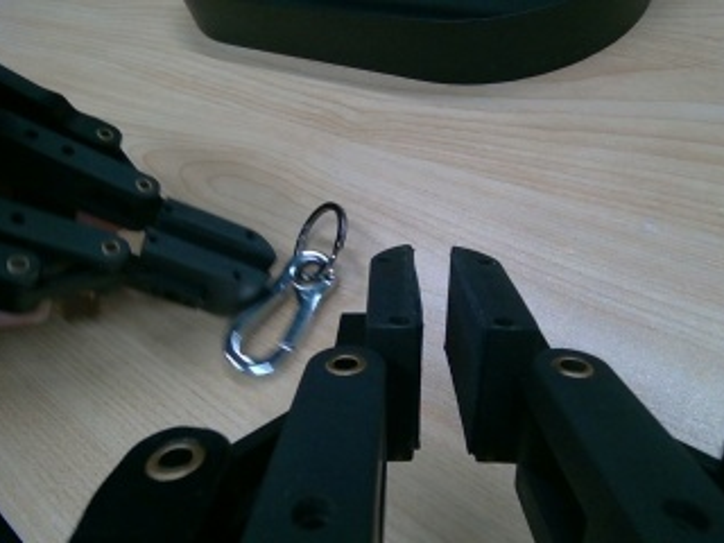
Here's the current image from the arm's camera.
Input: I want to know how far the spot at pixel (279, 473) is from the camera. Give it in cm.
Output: Its depth is about 5.2 centimetres.
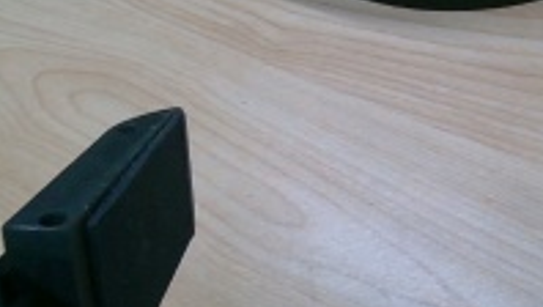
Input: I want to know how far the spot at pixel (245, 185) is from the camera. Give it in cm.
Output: Its depth is about 17.3 centimetres.
